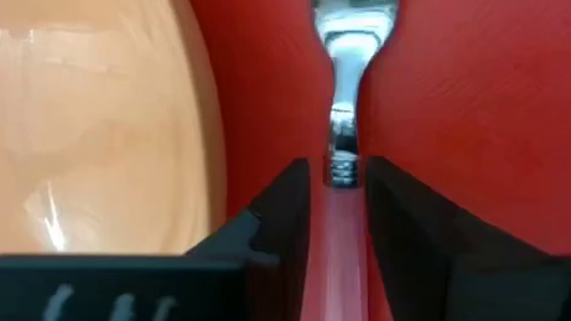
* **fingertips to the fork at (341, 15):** 0.2 cm right, then 4.0 cm up, then 1.4 cm forward
